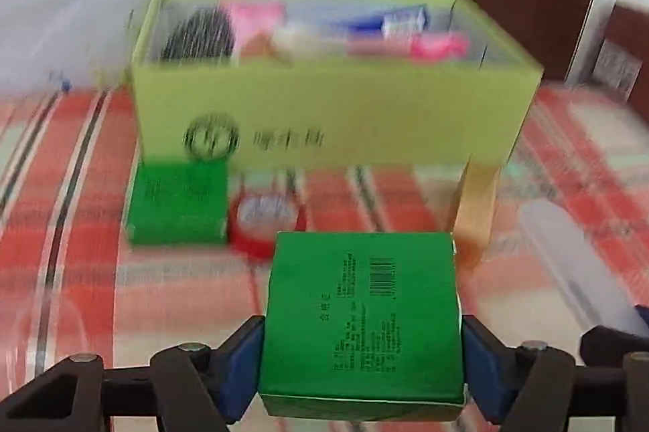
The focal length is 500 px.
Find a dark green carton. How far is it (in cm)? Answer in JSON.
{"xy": [362, 319], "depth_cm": 13.5}
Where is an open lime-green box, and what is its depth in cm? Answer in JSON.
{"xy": [329, 112], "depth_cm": 31.4}
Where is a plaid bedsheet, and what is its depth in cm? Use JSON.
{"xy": [35, 233], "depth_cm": 26.2}
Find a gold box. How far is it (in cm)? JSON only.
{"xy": [476, 206], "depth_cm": 30.7}
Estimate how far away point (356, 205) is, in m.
0.330
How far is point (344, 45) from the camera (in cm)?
32.2
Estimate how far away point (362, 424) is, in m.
0.216
